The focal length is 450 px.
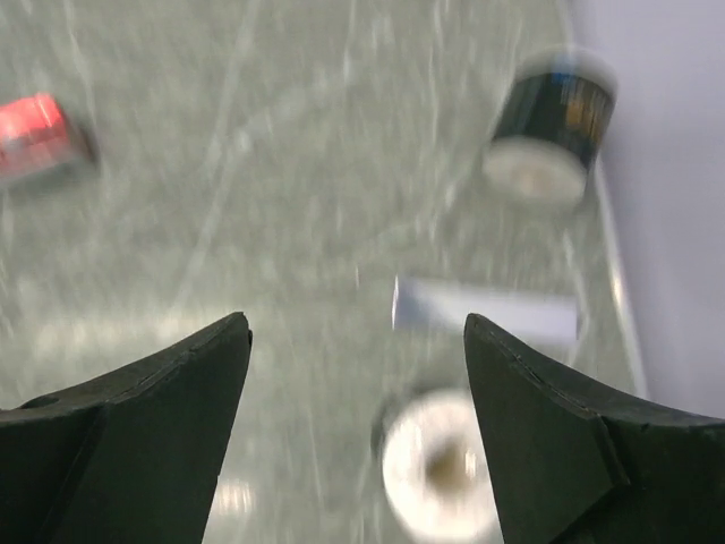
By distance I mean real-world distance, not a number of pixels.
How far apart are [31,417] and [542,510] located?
0.09 m

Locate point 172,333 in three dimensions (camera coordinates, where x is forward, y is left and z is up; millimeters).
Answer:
(422, 189, -61)

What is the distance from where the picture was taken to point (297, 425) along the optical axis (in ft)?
1.35

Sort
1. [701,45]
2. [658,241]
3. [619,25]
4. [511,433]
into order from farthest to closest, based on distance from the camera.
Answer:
[619,25]
[658,241]
[701,45]
[511,433]

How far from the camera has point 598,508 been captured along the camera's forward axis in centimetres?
6.4

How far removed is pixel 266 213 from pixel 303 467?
0.808 ft

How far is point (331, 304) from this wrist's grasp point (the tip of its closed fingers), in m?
0.29

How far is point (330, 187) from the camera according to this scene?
0.46 m

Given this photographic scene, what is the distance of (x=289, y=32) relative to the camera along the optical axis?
1.638 feet

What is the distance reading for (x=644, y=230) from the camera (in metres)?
0.47

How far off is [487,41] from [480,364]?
0.50 metres

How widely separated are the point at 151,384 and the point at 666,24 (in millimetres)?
537

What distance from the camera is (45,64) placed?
1.549 feet

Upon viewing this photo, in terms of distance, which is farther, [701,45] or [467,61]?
[467,61]

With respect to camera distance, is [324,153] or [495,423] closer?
[495,423]

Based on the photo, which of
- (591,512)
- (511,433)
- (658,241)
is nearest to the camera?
(591,512)

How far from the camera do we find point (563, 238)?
0.47 metres

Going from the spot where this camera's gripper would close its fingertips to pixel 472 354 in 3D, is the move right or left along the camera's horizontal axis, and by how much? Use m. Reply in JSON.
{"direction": "right", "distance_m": 0.036}

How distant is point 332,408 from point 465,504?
0.502 ft

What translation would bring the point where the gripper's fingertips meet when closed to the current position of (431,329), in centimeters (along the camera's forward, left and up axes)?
(24.5, -5.8, -3.4)

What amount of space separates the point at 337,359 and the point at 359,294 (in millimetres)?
67

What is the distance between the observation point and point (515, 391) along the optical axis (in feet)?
0.31

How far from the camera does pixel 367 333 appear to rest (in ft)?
1.42

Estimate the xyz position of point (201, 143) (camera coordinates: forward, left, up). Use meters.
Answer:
(0.464, 0.178, 0.132)

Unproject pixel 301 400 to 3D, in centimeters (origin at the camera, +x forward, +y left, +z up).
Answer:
(41.6, 6.5, -12.2)

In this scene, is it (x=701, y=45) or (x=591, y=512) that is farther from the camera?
(x=701, y=45)

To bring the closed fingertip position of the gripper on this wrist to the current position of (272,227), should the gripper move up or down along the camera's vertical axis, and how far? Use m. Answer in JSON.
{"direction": "up", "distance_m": 0.061}
